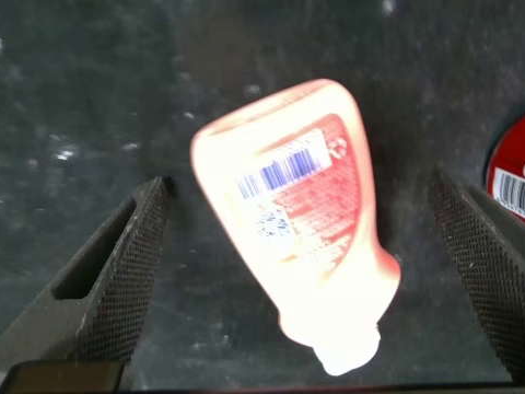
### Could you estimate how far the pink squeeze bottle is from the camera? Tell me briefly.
Roughly 11.6 cm from the viewpoint.

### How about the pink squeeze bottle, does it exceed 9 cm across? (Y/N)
N

